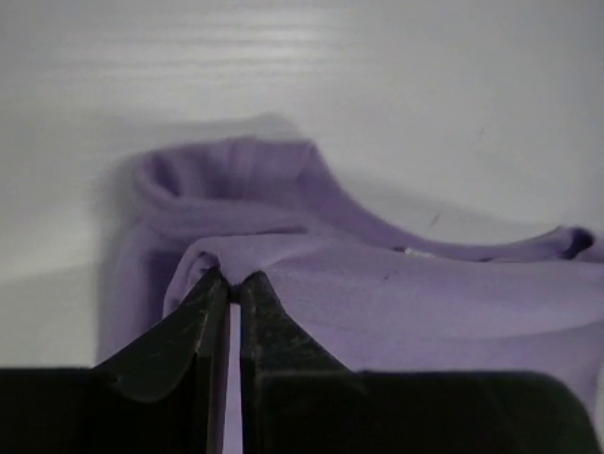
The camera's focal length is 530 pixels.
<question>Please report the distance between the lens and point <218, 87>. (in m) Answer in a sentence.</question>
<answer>The estimated depth of point <218, 87> from the camera is 0.173 m.</answer>
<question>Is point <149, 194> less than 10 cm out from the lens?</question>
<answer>No</answer>
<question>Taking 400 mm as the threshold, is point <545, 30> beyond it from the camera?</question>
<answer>No</answer>
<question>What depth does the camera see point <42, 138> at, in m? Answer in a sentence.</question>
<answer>The distance from the camera to point <42, 138> is 0.150 m.</answer>
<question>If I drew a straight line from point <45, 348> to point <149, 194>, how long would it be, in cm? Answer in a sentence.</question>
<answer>Taking depth into account, point <45, 348> and point <149, 194> are 6.0 cm apart.</answer>
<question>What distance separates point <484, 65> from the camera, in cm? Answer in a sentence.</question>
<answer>In this image, the depth of point <484, 65> is roughly 22.6 cm.</answer>
